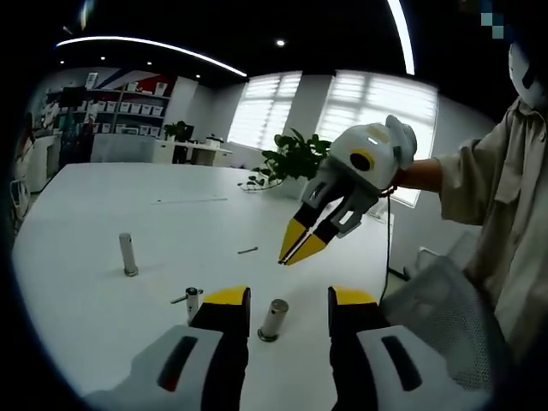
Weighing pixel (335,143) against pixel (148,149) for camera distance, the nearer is pixel (335,143).
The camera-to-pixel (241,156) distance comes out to 3694 mm.
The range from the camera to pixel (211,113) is 4599 mm.
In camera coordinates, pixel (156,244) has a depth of 273 mm.
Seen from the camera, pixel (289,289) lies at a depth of 292 mm.
